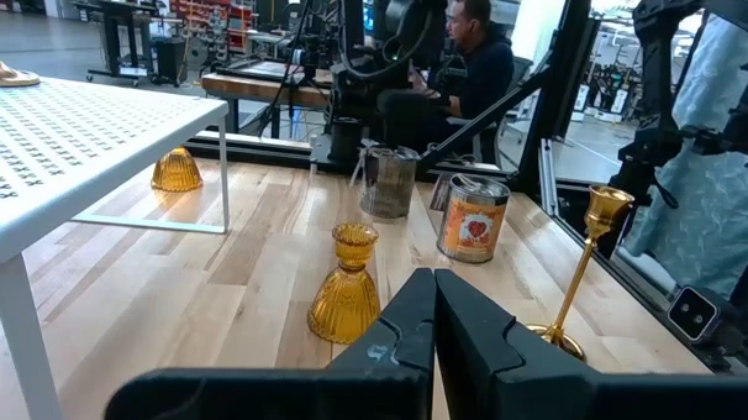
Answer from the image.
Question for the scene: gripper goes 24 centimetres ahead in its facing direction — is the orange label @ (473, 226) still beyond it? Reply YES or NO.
YES.
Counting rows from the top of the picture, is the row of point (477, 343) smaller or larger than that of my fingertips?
The row number is larger for point (477, 343).
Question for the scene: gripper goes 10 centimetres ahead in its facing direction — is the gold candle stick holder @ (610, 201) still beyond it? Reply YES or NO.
YES.
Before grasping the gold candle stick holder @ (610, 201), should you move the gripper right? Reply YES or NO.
YES.
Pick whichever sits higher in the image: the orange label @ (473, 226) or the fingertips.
The orange label @ (473, 226) is higher in the image.
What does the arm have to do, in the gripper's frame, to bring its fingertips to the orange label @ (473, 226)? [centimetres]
It's 8.1 centimetres right, 11.3 centimetres down and 36.5 centimetres forward.
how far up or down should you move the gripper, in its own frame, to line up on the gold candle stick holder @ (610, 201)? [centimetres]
It's 3.0 centimetres down.
